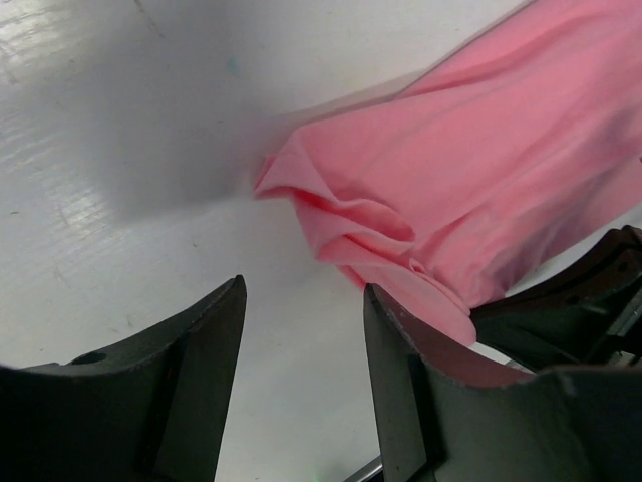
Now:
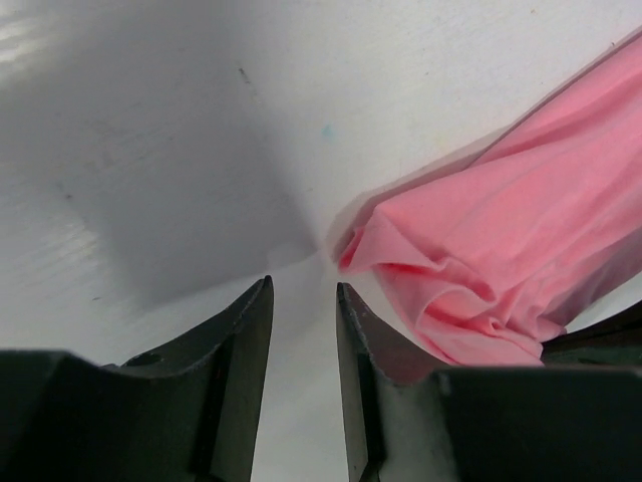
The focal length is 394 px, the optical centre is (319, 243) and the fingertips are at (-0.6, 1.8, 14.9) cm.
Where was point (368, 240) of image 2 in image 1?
[278, 171]
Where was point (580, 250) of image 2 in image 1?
[516, 203]
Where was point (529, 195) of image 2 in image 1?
[450, 138]
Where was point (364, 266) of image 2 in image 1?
[275, 194]
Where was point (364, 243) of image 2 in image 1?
[274, 174]
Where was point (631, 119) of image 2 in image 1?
[555, 71]
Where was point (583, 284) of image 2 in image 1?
[528, 243]
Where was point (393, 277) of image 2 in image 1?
[305, 207]
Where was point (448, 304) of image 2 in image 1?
[364, 239]
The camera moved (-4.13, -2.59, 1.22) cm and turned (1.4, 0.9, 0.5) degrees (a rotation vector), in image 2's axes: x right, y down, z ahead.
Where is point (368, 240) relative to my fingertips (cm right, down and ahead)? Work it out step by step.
In image 1: (278, 171)
Lens distortion: small
Corrected for the turn = (278, 171) rotated by (-1.4, -0.9, -0.5) degrees = (271, 181)
Parallax in x = 271 - 368 = -97 px
Pixels from centre = 271 - 319 = -48 px
Depth = (focal length · move right - pixels from centre · move ahead) / parallax = (394 · (-4.13) - (-48) · 1.22) / (-97) = (-1627.22 - (-58.56)) / (-97) = -1568.66 / (-97) = 16.2 cm
Right of the camera = (x - centre x) · depth / focal length = (368 - 319) · 16.2 / 394 = 2.0 cm
Down from the camera = (y - centre y) · depth / focal length = (240 - 243) · 16.2 / 394 = -0.1 cm
From the fingertips = (right, down, depth) - fingertips = (2.0, -0.1, 16.2) - (-0.6, 1.8, 14.9) = (2.6, -1.9, 1.3) cm
Would closing now pinch that exact spot? no
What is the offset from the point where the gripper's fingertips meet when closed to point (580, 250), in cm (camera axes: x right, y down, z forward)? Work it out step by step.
In image 1: (516, 203)
Lens distortion: small
Corrected for the turn = (516, 203) rotated by (-1.4, -0.9, -0.5) degrees = (508, 211)
Parallax in x = 508 - 580 = -72 px
Pixels from centre = 508 - 319 = 189 px
Depth = (focal length · move right - pixels from centre · move ahead) / parallax = (394 · (-4.13) - 189 · 1.22) / (-72) = (-1627.22 - 230.58) / (-72) = -1857.8 / (-72) = 25.8 cm
Right of the camera ≈ 17.3 cm
Down from the camera ≈ 0.5 cm
From the fingertips = (right, down, depth) - fingertips = (17.3, 0.5, 25.8) - (-0.6, 1.8, 14.9) = (17.9, -1.3, 10.9) cm
Would closing now pinch that exact spot? no
